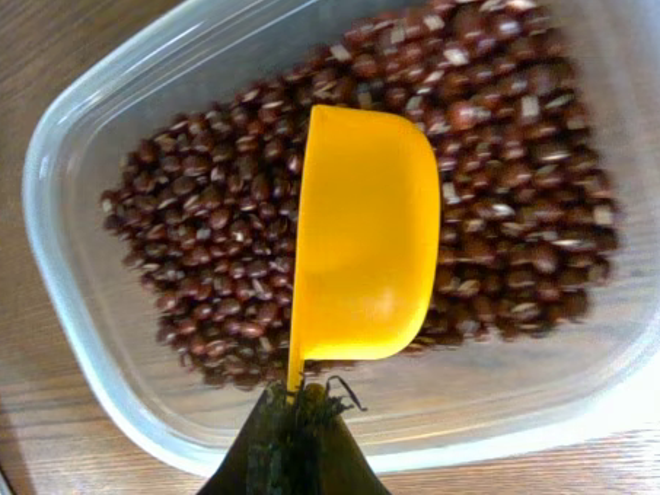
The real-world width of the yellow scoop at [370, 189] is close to 3 cm.
